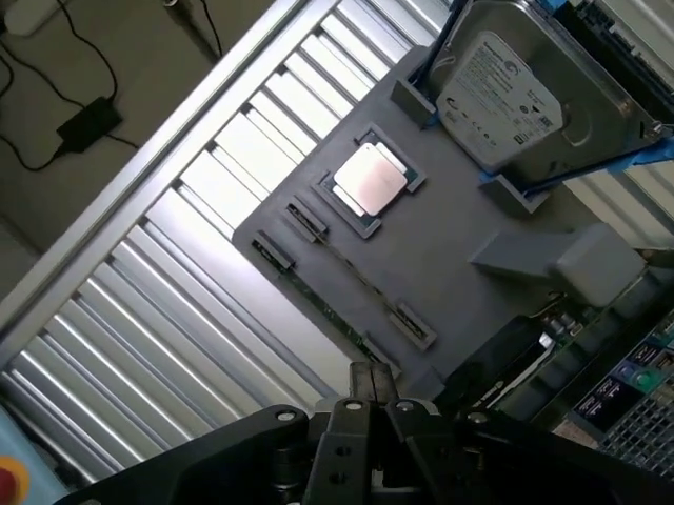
Locate the silver hard drive with one point.

x=506, y=91

Length of the straight line joining point x=398, y=258 and point x=59, y=215?

Close to 117.1 cm.

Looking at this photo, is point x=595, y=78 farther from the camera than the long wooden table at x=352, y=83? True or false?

No long wooden table in view, so I can't say.

Q: distance between point x=186, y=435 and the grey plastic parts holder at x=463, y=243?

Roughly 26.3 cm in a straight line.

Is the ram at x=321, y=299 more distant from the camera than 13 cm? True or false?

true

